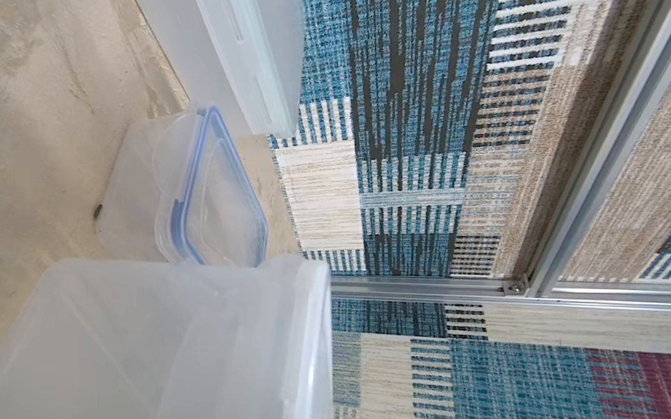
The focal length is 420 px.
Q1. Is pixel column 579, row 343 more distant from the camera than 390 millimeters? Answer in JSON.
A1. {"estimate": true}

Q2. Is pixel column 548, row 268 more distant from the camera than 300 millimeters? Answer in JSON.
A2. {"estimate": true}

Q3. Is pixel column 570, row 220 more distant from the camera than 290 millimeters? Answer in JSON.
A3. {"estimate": true}

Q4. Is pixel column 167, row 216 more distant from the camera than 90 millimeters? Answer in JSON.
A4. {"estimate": true}

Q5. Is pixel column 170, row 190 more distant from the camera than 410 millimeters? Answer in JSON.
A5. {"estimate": false}

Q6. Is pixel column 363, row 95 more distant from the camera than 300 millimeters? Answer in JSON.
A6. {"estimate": true}

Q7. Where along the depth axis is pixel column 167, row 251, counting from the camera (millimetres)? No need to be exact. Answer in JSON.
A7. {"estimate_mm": 180}

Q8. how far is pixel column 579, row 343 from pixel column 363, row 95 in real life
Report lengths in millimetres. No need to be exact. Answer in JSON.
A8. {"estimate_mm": 537}

